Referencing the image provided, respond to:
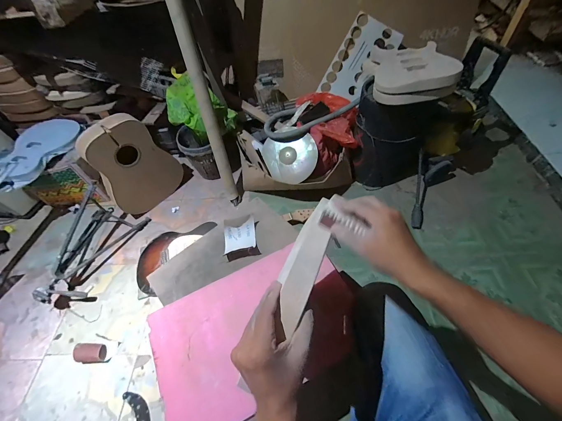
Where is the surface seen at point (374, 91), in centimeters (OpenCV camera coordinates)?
(38.5, -49.0, 105.4)

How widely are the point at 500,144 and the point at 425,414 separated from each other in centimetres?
160.3

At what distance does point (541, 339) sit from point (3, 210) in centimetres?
211.8

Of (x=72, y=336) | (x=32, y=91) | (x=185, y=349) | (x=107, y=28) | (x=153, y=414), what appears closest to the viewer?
(x=185, y=349)

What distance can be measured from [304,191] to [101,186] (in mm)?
1059

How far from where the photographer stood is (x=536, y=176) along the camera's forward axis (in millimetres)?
1315

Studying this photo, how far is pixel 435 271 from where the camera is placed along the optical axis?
0.331 m

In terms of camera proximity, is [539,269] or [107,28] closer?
[539,269]

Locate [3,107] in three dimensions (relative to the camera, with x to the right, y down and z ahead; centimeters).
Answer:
(-154.2, -57.5, 142.2)

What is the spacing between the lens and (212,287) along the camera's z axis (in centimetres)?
74.8

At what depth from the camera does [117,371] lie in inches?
39.46

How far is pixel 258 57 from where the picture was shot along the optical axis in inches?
58.05

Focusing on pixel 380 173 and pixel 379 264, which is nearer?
pixel 379 264

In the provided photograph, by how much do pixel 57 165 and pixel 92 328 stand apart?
82.1 cm

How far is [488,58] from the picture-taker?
3.286 feet

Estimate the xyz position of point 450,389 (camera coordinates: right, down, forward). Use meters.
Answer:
(0.301, 0.317, 0.454)

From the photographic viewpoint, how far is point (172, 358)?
0.651 m

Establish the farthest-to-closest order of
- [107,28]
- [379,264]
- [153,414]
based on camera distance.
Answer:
[107,28] → [153,414] → [379,264]

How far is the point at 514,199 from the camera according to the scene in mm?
1318

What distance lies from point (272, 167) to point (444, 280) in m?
1.053

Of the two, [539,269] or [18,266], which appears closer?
[539,269]

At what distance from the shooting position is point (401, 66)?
1.037m

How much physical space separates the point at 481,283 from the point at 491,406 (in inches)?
17.88
